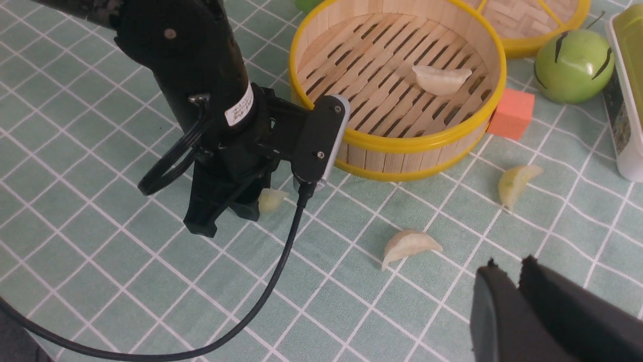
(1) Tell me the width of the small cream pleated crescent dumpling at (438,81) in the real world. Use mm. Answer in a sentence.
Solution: The estimated width of the small cream pleated crescent dumpling at (438,81) is 27 millimeters.
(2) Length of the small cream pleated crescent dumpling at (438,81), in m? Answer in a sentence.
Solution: The overall length of the small cream pleated crescent dumpling at (438,81) works out to 0.05 meters.
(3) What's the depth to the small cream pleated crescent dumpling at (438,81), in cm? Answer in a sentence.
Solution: The small cream pleated crescent dumpling at (438,81) has a depth from the camera of 48 centimeters.
